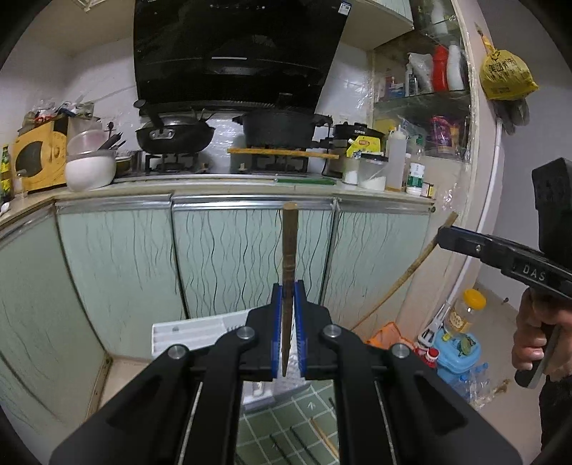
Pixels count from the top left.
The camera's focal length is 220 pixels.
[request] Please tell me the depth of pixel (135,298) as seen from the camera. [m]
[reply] 0.570
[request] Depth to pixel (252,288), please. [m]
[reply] 0.653
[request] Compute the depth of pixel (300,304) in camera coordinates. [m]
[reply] 0.100
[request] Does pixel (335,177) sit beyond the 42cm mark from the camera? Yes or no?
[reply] Yes
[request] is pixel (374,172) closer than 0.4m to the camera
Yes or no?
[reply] No
